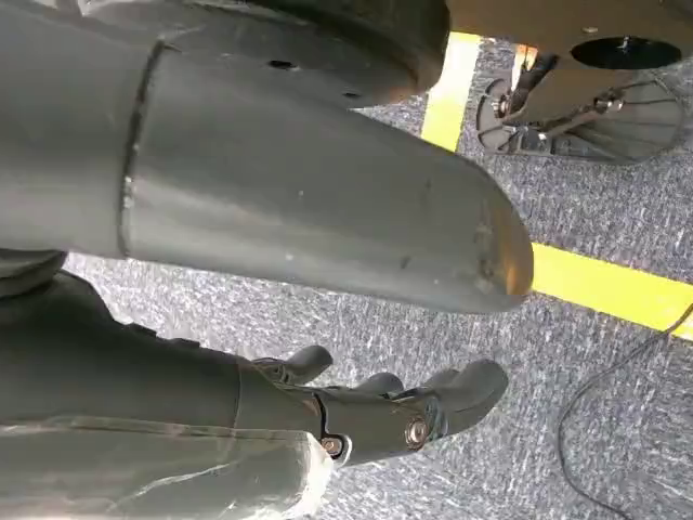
Is the spot at pixel (520, 163) nearer the camera than the spot at pixel (138, 297), or is it the reverse? Answer: the spot at pixel (520, 163)
Which is more close to camera, the spot at pixel (661, 207) or the spot at pixel (403, 364)? Answer: the spot at pixel (661, 207)
Roughly how far is the spot at pixel (403, 364) from the spot at pixel (520, 163) in the actual scene? Roughly is fine. Answer: 14 inches
How far apart are the spot at pixel (661, 207) and the spot at pixel (584, 191) in real space, point to point? Roughly is fine. Answer: 3 inches
Range to the spot at pixel (635, 90)? Roughly is fine. Answer: 20 inches
